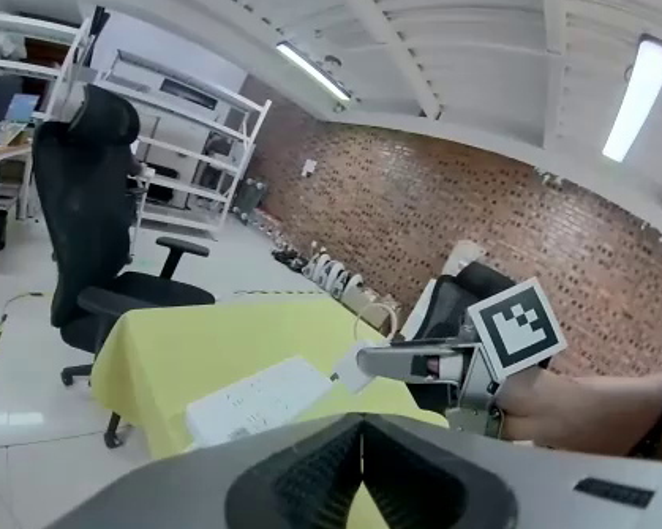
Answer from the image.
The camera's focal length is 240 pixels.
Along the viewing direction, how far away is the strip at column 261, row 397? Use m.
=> 0.29 m
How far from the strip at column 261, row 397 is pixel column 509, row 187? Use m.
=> 2.89 m
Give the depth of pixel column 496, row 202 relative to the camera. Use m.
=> 2.19 m
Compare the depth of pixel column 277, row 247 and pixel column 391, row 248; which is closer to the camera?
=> Pixel column 391, row 248
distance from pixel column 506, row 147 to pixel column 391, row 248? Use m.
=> 1.81 m
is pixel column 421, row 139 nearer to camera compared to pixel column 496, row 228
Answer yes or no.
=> No
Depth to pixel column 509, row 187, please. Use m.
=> 2.13 m
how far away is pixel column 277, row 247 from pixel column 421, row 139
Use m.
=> 2.76 m
